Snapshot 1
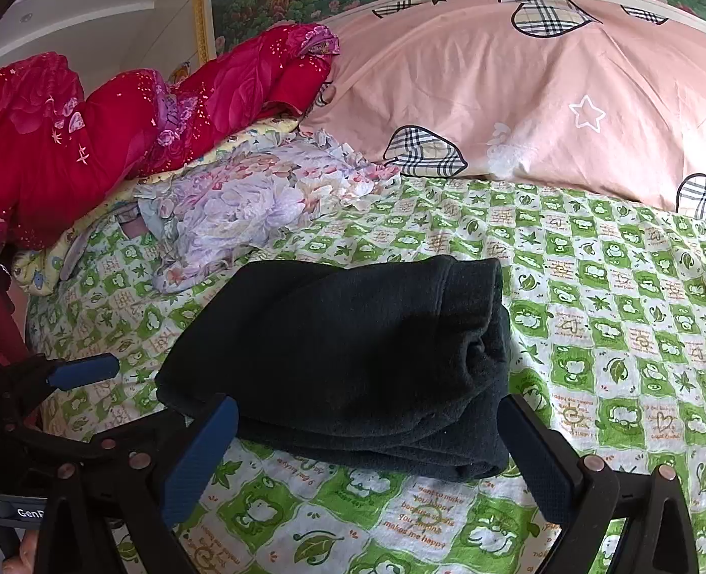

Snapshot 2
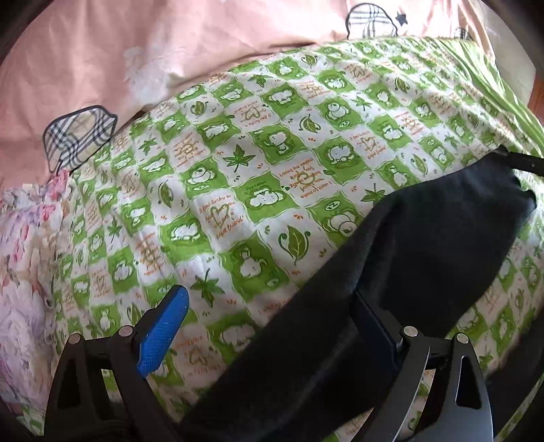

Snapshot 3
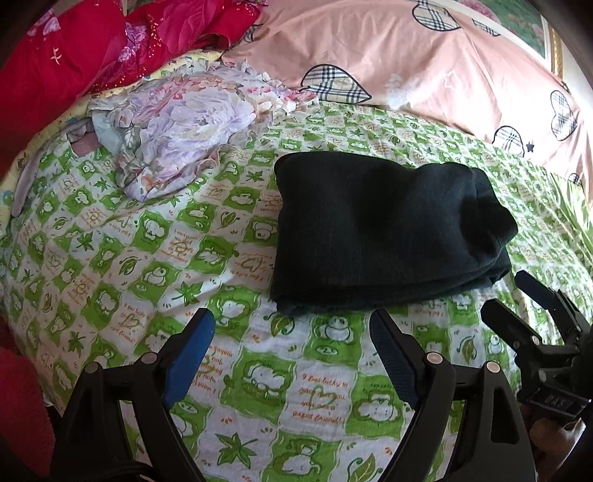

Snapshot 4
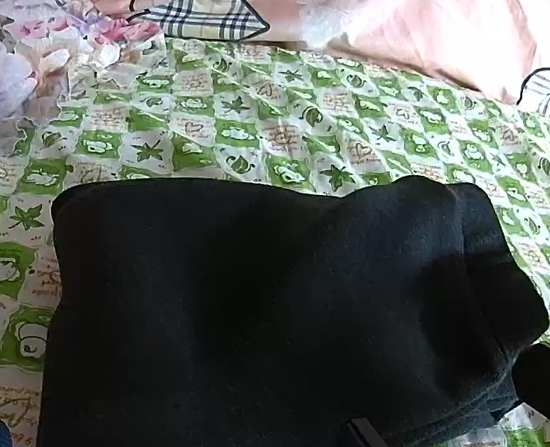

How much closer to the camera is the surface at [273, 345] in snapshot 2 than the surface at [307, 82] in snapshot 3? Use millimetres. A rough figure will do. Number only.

352

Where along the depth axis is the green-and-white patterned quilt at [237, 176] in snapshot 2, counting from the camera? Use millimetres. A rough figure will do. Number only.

180

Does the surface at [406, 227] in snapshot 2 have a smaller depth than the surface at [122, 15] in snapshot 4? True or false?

true

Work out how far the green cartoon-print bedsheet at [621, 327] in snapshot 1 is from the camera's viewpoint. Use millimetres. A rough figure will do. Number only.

205

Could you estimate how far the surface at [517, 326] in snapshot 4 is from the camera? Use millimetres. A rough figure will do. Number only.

177

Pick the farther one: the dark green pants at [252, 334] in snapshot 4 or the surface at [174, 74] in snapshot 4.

surface at [174, 74] in snapshot 4

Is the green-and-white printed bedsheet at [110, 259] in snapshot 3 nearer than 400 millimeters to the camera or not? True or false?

true

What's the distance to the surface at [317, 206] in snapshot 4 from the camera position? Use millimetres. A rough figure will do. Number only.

208

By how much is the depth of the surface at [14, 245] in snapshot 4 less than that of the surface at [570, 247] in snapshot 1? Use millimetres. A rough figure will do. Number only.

62

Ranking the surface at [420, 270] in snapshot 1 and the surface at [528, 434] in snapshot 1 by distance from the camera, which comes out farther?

surface at [420, 270] in snapshot 1

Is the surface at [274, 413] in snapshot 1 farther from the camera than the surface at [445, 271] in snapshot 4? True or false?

false

